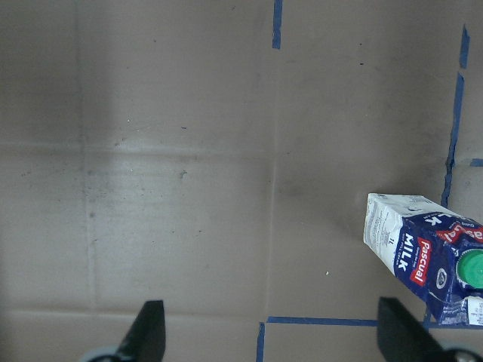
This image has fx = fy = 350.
distance from camera to the green cap at (470, 263) in cm? Spell it out.

Twenty-nine centimetres

left or right to line up w/ the green cap at (470, 263)?

Right

